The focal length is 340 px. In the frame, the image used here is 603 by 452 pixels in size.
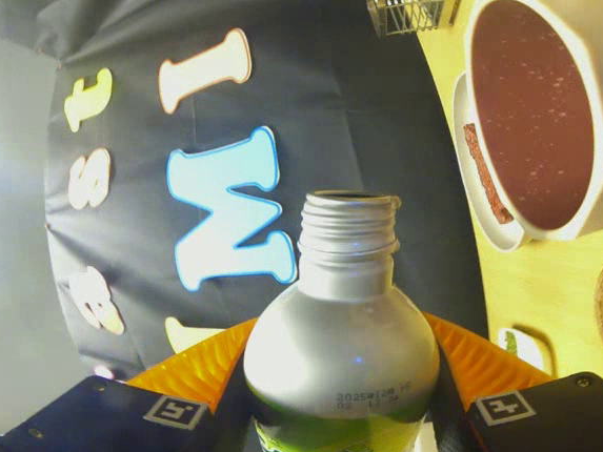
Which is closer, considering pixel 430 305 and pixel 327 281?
pixel 327 281

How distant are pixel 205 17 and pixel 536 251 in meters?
0.93

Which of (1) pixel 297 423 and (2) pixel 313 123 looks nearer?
(1) pixel 297 423

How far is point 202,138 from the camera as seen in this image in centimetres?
74.5

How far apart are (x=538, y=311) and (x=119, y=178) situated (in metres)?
0.95

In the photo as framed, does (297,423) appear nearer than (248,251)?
Yes

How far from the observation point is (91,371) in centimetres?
93.9

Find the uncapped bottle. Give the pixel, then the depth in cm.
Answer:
(341, 368), 9.0 cm

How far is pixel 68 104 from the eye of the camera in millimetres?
925

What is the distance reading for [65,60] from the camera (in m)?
0.89

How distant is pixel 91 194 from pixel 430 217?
906mm

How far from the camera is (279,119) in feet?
2.24

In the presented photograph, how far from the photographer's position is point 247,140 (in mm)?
706

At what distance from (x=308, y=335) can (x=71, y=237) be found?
1102 millimetres

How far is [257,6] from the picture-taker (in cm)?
69.5

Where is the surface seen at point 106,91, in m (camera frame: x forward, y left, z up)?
(0.858, 0.613, 0.436)

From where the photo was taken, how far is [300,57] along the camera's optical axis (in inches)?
26.17

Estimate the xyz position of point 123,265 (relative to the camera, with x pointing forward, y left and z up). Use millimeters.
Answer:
(834, 476, -134)
